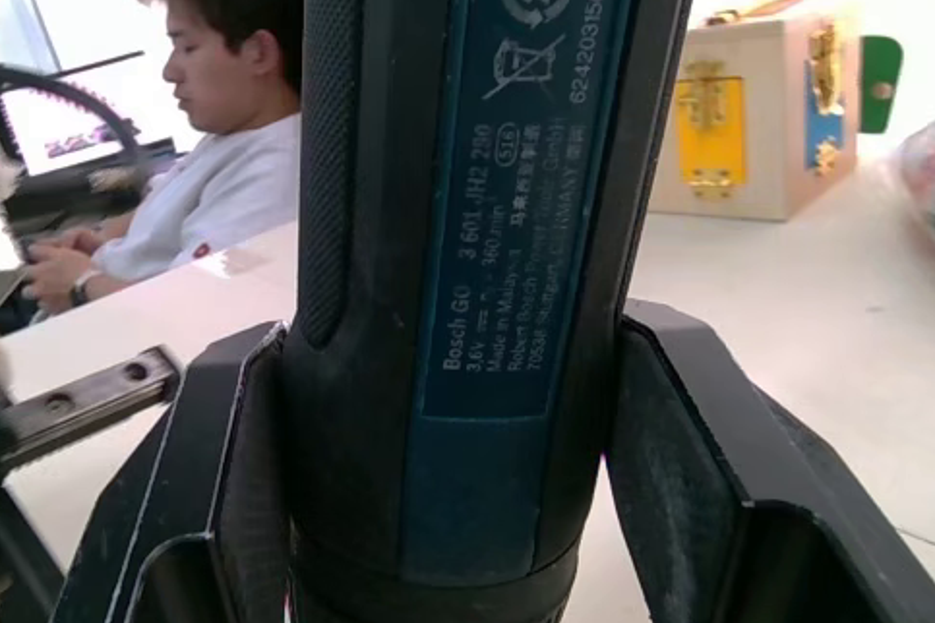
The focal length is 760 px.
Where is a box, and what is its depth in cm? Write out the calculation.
Position in the image: (763, 120)
Edge pixels: (750, 217), (765, 18)
Size in the image = √((765 − 750)² + (217 − 18)²) = 200 px
Actual size ≈ 12.9 cm
Distance from the camera = focal length × actual size ÷ size in the image = 760 × 12.9 ÷ 200 = 49.0 cm
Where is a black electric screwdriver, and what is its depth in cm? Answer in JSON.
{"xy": [496, 2], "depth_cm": 6.1}
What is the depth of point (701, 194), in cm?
53.6
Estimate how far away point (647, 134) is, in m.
0.067
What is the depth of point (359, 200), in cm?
7.0
